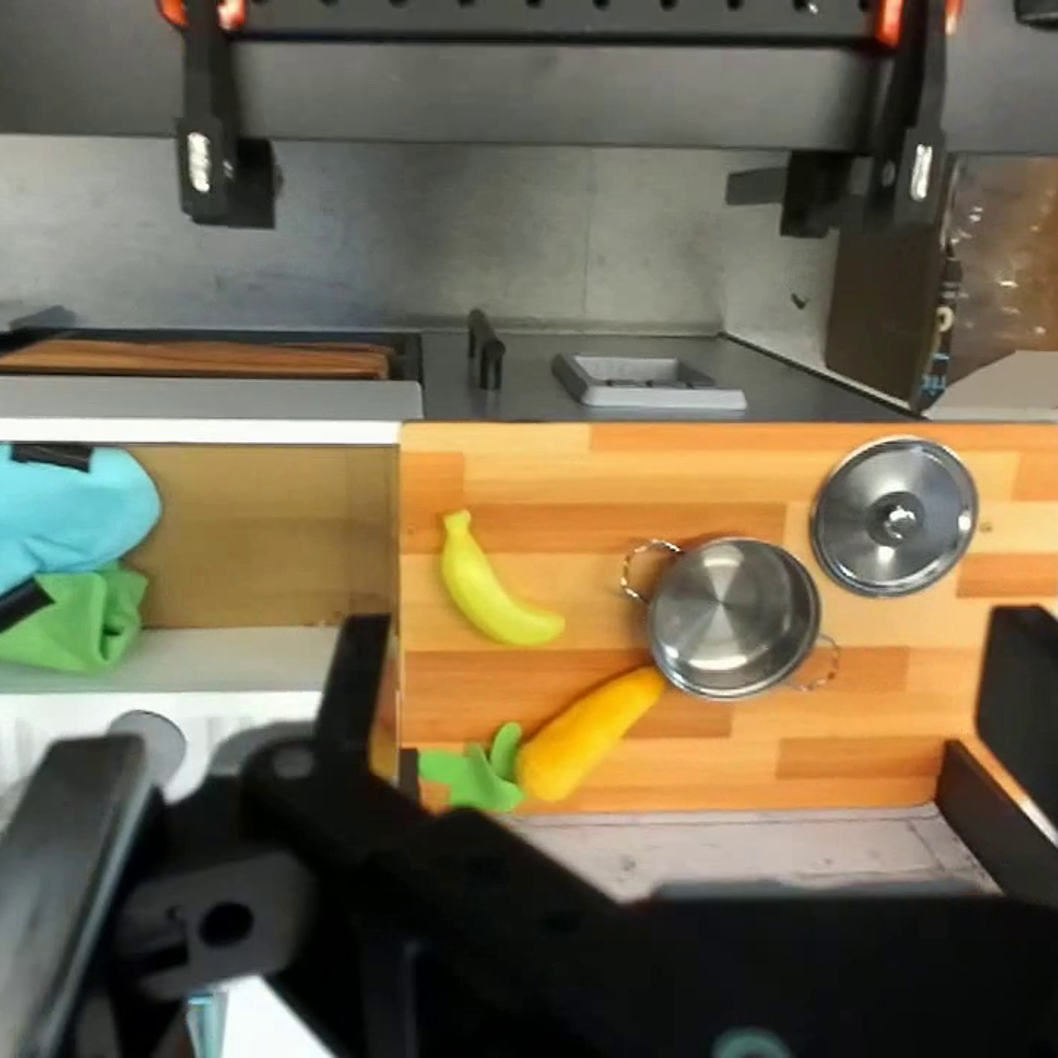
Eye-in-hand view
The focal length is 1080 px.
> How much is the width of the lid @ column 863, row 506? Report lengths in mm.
approx. 96 millimetres
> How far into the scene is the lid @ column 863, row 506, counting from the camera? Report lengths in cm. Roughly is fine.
approx. 62 centimetres
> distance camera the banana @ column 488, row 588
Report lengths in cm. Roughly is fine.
approx. 60 centimetres
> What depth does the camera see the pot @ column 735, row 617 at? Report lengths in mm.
approx. 636 millimetres
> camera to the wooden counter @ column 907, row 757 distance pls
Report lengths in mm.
approx. 677 millimetres
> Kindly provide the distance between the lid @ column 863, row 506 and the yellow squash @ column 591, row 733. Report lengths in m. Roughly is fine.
approx. 0.21 metres
